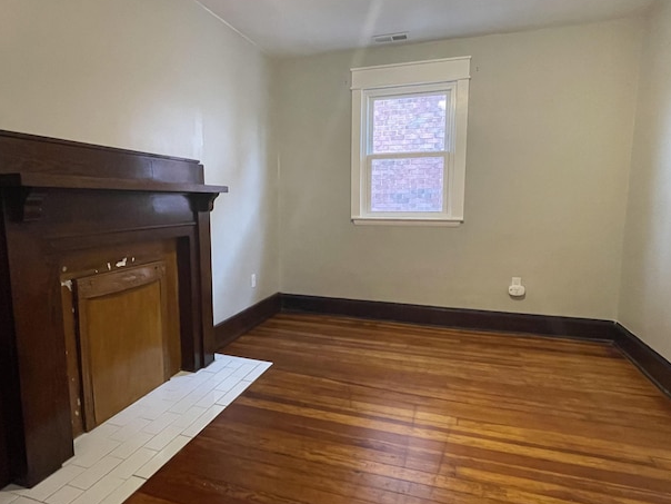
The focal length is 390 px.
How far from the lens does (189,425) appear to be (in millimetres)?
1981

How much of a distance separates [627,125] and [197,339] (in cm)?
351

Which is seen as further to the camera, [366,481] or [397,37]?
[397,37]

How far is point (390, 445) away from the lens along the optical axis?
1844 millimetres

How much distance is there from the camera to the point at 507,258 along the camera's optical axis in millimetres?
3370

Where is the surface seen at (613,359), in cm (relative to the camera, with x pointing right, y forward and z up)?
(200, 283, -77)

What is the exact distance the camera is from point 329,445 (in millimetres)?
1838

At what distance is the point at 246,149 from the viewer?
333 centimetres

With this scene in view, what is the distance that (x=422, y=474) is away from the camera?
1.65m

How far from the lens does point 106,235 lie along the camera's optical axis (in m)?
1.89

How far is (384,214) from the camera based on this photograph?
3.62 m

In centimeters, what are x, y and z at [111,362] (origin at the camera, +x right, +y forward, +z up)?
(-117, 203, -58)

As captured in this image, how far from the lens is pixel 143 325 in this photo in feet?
7.37

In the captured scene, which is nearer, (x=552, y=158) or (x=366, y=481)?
(x=366, y=481)

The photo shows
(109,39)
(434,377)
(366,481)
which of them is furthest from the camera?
(434,377)

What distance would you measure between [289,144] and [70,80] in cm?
217

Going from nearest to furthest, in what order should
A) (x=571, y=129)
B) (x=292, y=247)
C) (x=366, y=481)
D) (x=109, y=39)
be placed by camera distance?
(x=366, y=481)
(x=109, y=39)
(x=571, y=129)
(x=292, y=247)

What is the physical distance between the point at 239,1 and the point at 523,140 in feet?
7.83

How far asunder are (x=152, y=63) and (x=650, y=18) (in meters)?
3.39

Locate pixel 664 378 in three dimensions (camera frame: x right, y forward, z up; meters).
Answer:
(1.98, 2.37, -0.76)

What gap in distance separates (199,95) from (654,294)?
3.33 m

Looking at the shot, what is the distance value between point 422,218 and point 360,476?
2332mm
